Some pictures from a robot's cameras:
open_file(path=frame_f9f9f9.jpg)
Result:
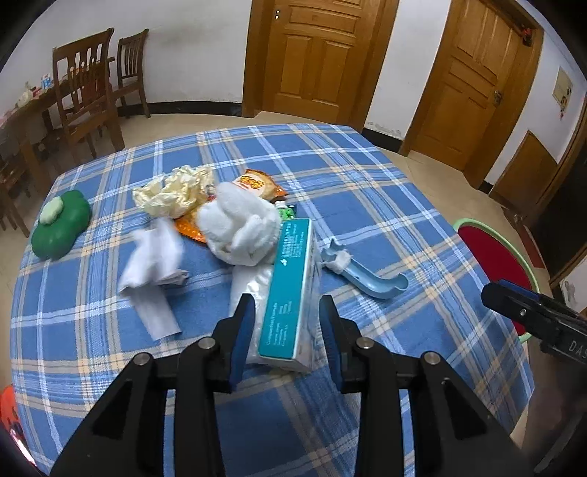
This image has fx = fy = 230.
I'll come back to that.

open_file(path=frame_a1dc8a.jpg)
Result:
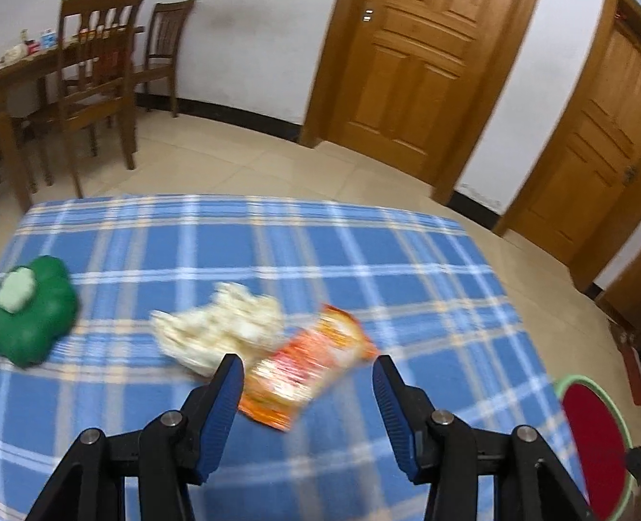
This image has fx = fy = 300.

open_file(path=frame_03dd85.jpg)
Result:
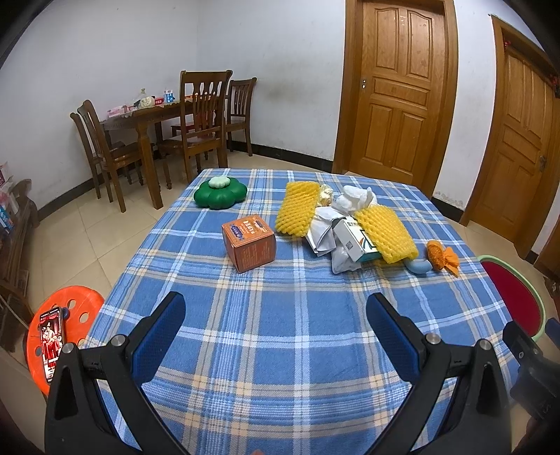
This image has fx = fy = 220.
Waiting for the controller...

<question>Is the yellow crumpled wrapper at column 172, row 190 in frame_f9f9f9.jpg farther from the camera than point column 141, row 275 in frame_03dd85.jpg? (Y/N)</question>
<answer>N</answer>
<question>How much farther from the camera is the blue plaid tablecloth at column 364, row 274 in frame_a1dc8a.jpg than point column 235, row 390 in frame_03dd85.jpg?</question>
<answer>12.6 centimetres</answer>
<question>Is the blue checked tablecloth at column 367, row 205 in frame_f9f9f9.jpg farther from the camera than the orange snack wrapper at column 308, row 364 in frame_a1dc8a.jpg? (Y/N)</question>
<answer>Y</answer>
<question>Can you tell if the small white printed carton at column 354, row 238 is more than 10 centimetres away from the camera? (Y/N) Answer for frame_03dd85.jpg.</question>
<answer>Y</answer>
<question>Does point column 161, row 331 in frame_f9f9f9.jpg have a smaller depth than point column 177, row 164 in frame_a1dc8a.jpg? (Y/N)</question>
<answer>Y</answer>
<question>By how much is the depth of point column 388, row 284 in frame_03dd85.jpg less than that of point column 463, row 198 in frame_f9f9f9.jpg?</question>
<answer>121.8 centimetres</answer>
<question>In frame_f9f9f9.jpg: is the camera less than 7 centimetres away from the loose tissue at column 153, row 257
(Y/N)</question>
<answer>N</answer>
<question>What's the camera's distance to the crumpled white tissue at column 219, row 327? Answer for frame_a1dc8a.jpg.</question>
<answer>Approximately 14.9 centimetres</answer>
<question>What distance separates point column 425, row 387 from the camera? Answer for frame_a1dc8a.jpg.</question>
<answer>Approximately 19.7 centimetres</answer>
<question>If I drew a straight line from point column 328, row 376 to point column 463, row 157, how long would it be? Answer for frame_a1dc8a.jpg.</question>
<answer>Approximately 168.0 centimetres</answer>
